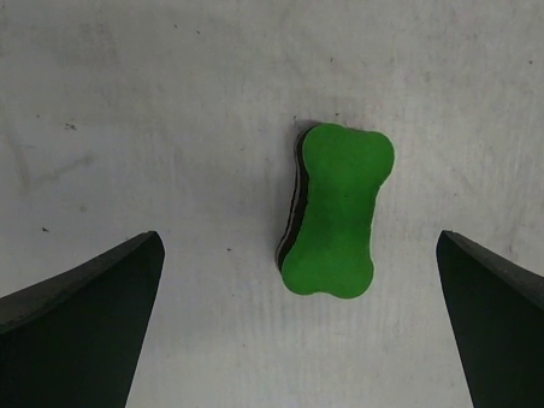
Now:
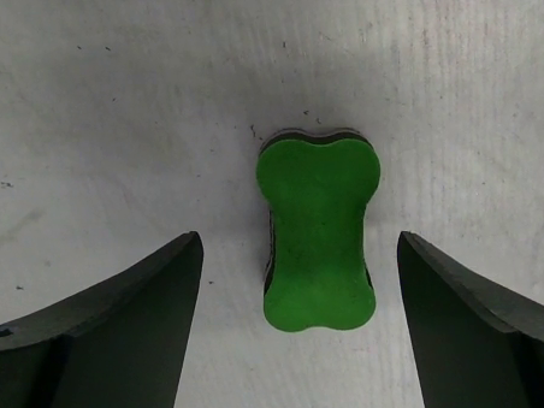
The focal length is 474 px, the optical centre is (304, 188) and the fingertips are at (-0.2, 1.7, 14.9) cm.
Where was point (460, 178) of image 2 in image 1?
[439, 188]
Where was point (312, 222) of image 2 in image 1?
[337, 193]
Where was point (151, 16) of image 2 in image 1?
[239, 16]
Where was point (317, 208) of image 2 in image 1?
[344, 182]
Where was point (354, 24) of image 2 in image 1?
[382, 57]
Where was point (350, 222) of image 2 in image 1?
[366, 198]
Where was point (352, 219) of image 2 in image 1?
[367, 196]
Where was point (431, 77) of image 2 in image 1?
[428, 106]
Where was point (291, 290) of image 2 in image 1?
[309, 254]
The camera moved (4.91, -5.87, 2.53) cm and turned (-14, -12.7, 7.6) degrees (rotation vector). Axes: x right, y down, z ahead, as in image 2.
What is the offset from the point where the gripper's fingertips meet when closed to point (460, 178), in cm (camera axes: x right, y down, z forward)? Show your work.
Match in image 1: (439, 188)
Lens distortion: small
Corrected for the turn = (439, 188) rotated by (14, 12.7, -7.6) degrees = (561, 35)
Shift in y = 35 - 178 = -143 px
Pixels from centre = 35 - 188 = -153 px
Depth = (focal length * move down - pixels from centre * move ahead) / shift = (474 * (-5.87) - (-153) * 2.53) / (-143) = (-2782.38 - (-387.09)) / (-143) = -2395.29 / (-143) = 16.8 cm
Right of the camera = (x - centre x) * depth / focal length = (460 - 304) * 16.8 / 474 = 5.5 cm
Down from the camera = (y - centre y) * depth / focal length = (178 - 188) * 16.8 / 474 = -0.4 cm
Offset = (right, down, depth) - fingertips = (5.5, -0.4, 16.8) - (-0.2, 1.7, 14.9) = (5.7, -2.1, 1.9) cm
Between the fingers? no
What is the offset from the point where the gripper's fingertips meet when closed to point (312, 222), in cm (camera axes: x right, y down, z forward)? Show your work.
Match in image 1: (337, 193)
Lens distortion: small
Corrected for the turn = (337, 193) rotated by (14, 12.7, -7.6) degrees = (441, 60)
Shift in y = 60 - 222 = -162 px
Pixels from centre = 60 - 188 = -128 px
Depth = (focal length * move down - pixels from centre * move ahead) / shift = (474 * (-5.87) - (-128) * 2.53) / (-162) = (-2782.38 - (-323.84)) / (-162) = -2458.54 / (-162) = 15.2 cm
Right of the camera = (x - centre x) * depth / focal length = (312 - 304) * 15.2 / 474 = 0.3 cm
Down from the camera = (y - centre y) * depth / focal length = (222 - 188) * 15.2 / 474 = 1.1 cm
Offset = (right, down, depth) - fingertips = (0.3, 1.1, 15.2) - (-0.2, 1.7, 14.9) = (0.5, -0.6, 0.3) cm
Between the fingers? maybe
